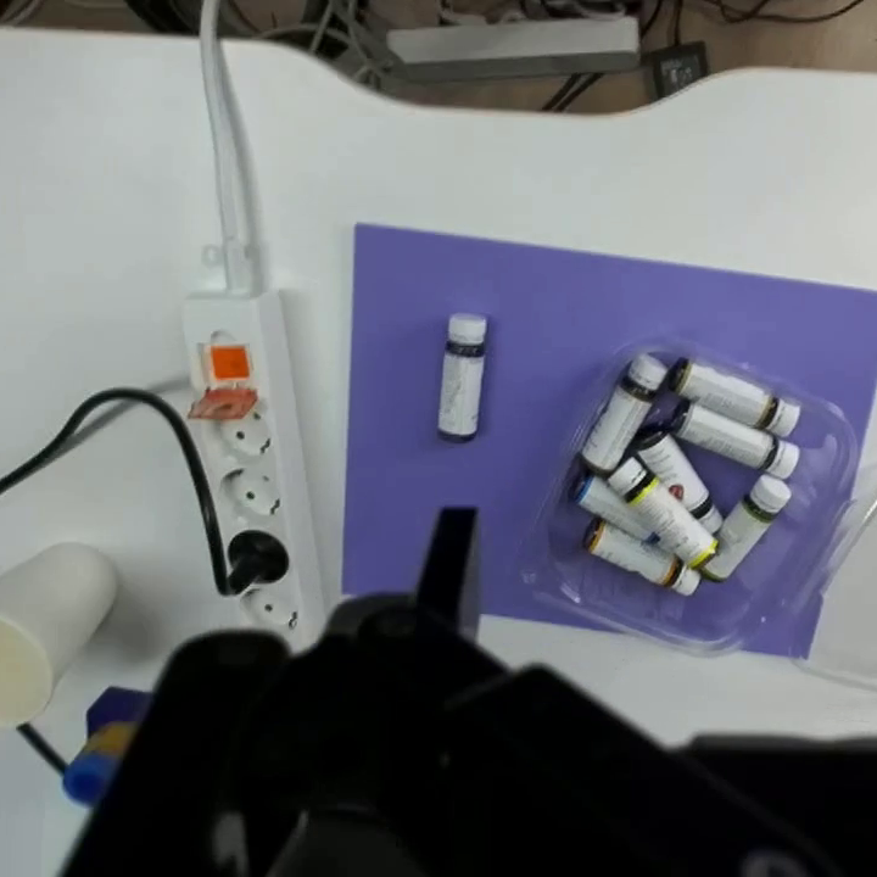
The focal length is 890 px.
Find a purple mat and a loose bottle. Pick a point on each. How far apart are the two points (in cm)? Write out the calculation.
Purple mat: pixel (406, 487), depth ≈ 59.2 cm
Loose bottle: pixel (461, 378), depth ≈ 53.9 cm
Difference across the image ≈ 8.1 cm
Depth difference = 59.2 − 53.9 = 5.3 cm
Total distance = √(difference across the image² + depth difference²) = √(8.1² + 5.3²) = 9.7 cm
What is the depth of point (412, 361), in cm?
56.0
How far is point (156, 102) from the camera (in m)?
0.516
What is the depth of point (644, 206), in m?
0.520
